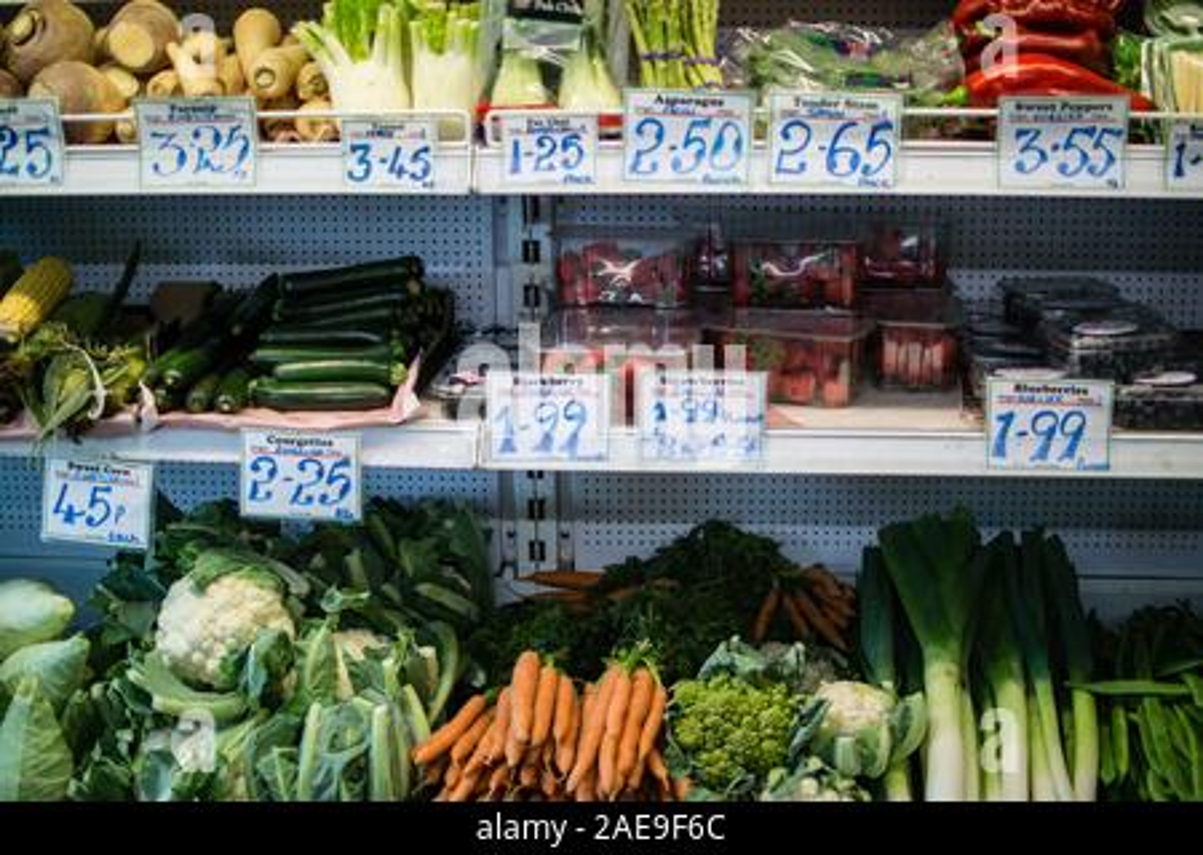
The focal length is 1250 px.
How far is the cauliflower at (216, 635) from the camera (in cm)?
180.2
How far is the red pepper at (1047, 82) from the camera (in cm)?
166.8
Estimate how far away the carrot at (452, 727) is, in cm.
170.6
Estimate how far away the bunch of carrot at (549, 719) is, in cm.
167.5
